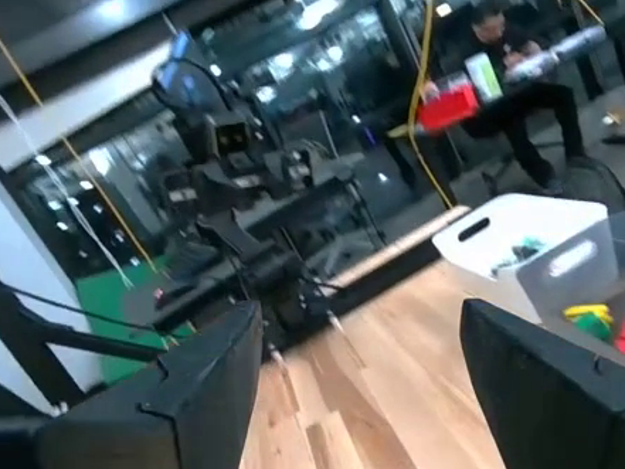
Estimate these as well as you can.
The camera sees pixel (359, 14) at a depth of 375 centimeters.
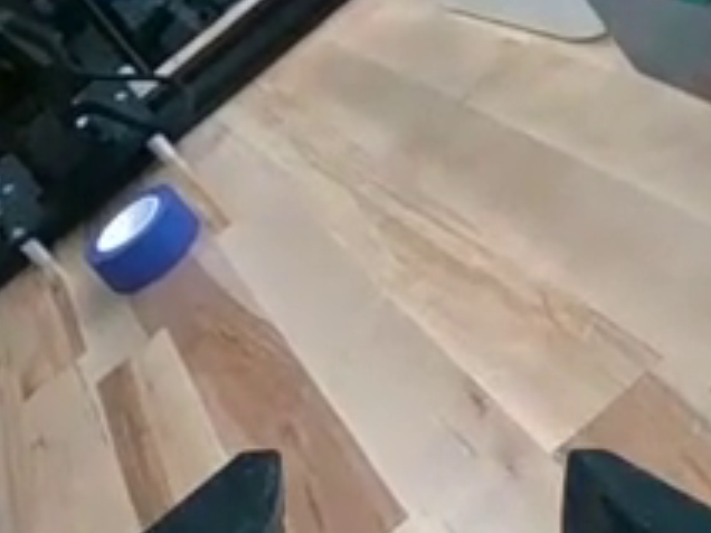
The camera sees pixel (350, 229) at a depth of 49 centimeters.
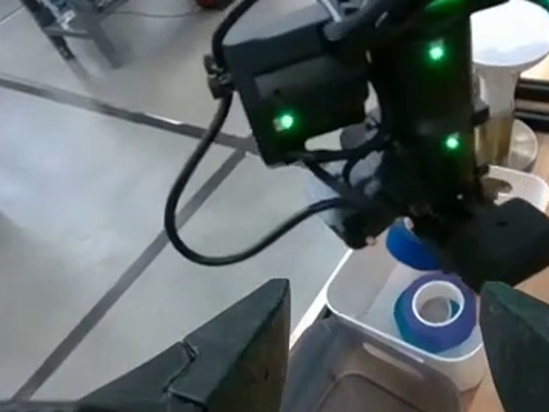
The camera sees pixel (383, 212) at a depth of 30 centimeters.
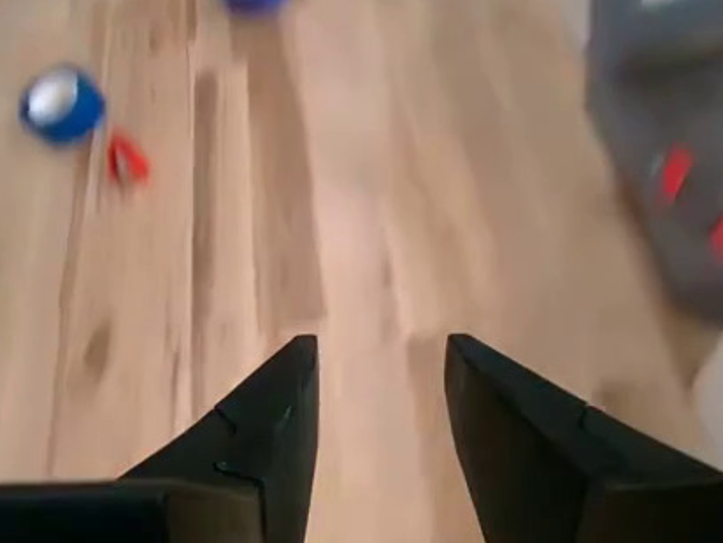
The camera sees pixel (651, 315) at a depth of 31 centimeters.
